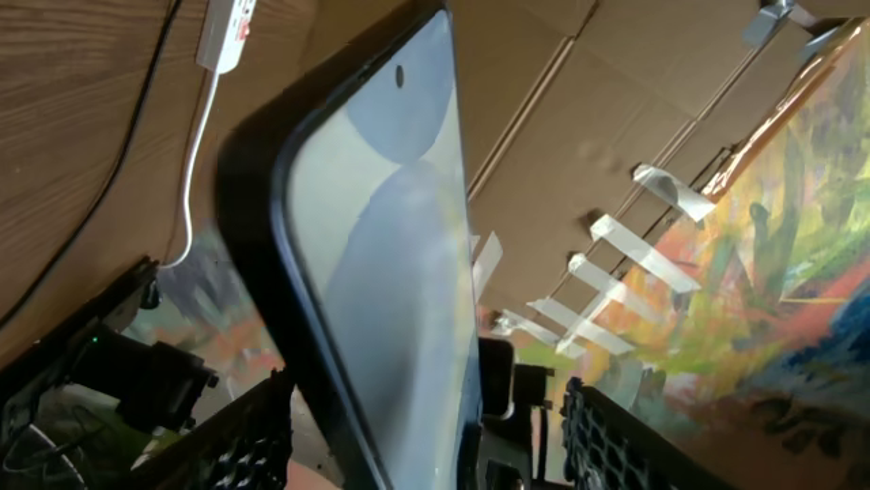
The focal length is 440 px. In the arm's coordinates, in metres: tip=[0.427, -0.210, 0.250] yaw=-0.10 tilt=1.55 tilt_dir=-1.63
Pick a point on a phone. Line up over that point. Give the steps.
Phone: at (343, 213)
Going straight down, the gripper lands: left of the picture
Error right in the picture ≈ 0.039 m
Error up in the picture ≈ 0.021 m
Picture right, in the arm's axes = (cos(yaw), sin(yaw)) = (cos(-0.10), sin(-0.10)) = (0.995, -0.100)
Picture up, in the arm's axes = (-sin(yaw), cos(yaw)) = (0.100, 0.995)
Move = error right × picture right + error up × picture up = 0.039 × (0.995, -0.100) + 0.021 × (0.100, 0.995) = (0.041, 0.017) m
Goal = tip + move = (0.427, -0.210) + (0.041, 0.017) = (0.468, -0.193) m
Length of the move = √(0.041² + 0.017²) = 0.044 m
Lined up before moving (within 0.02 m)? 0.044 ≥ 0.02, so no
